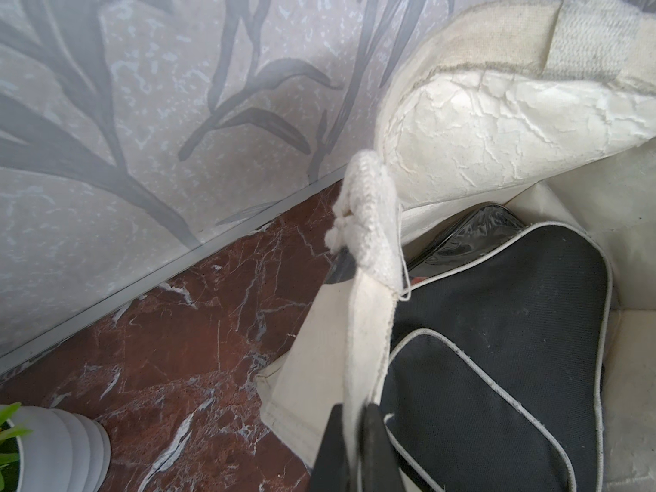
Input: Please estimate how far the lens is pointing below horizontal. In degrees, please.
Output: 64
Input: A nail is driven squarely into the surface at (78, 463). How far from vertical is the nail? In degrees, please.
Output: 78
